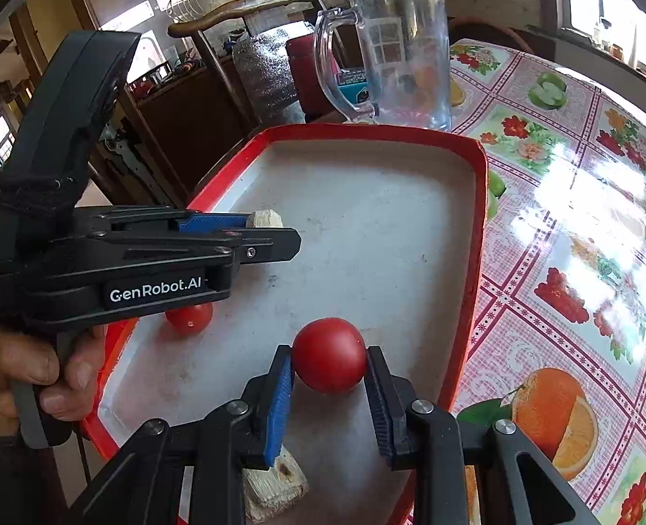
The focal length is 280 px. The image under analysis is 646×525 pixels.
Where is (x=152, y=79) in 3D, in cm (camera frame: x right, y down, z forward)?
(-70.5, -77.2, 83.0)

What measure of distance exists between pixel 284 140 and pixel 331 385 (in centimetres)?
23.8

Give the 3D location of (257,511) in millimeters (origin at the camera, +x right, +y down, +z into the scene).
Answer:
(-26, 95, 75)

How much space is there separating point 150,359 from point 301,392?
11.4cm

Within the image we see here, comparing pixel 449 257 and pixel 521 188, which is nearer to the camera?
pixel 449 257

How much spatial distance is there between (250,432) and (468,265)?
0.435 feet

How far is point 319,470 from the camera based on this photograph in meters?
0.105

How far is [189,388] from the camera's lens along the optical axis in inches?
5.68

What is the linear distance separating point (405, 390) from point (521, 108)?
0.339 m

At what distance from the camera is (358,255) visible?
0.575ft

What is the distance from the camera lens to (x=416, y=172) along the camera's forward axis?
0.209 meters

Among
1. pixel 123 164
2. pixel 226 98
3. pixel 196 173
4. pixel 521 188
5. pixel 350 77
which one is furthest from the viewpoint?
pixel 196 173

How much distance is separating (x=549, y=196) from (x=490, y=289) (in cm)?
11.7

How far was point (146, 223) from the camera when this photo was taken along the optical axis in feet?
0.465

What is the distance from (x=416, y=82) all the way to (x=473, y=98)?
12.7 cm

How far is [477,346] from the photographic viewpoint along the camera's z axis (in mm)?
125

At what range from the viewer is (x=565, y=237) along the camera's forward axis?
147 millimetres

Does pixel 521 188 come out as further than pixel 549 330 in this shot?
Yes

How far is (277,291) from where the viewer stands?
0.173m

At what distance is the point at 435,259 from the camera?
160 mm

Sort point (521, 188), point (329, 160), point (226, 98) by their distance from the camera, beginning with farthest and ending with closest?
1. point (226, 98)
2. point (329, 160)
3. point (521, 188)

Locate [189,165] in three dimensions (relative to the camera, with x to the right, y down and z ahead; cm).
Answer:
(-55.6, -41.4, 104.2)
